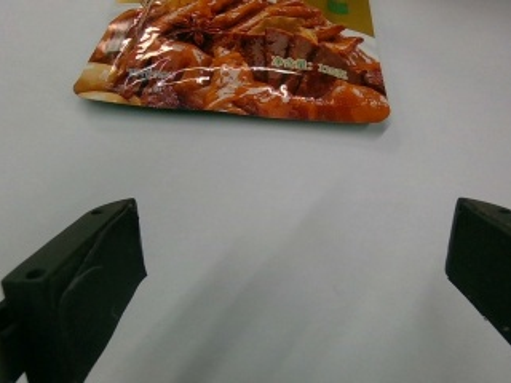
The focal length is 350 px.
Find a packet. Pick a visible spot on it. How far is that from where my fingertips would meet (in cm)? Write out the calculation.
Where the fingertips would meet: pixel (289, 214), depth ≈ 11.4 cm
Packet: pixel (251, 58), depth ≈ 19.1 cm
Forward = object depth − fingertip depth = 19.1 − 11.4 = 7.7 cm
Right of the fingertips ≈ -1.5 cm
Down from the fingertips ≈ -8.1 cm
Total distance = √(forward² + right² + down²) = √(7.7² + (-1.5)² + (-8.1)²) = 11.3 cm
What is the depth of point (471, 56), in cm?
21.9
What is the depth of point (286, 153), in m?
0.17
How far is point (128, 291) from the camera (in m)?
0.09
